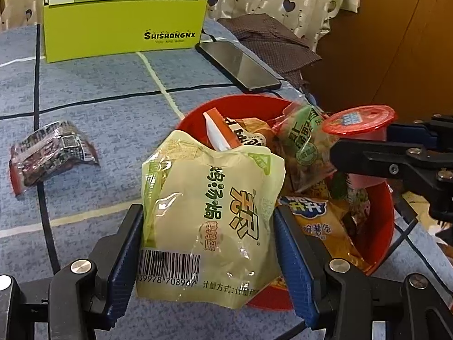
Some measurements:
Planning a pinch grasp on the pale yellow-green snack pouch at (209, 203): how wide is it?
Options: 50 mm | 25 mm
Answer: 50 mm
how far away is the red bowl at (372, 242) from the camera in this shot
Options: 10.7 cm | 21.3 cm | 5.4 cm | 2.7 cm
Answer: 21.3 cm
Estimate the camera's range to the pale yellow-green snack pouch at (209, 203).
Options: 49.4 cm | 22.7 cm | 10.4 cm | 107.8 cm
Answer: 10.4 cm
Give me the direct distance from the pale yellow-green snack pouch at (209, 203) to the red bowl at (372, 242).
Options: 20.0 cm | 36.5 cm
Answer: 20.0 cm
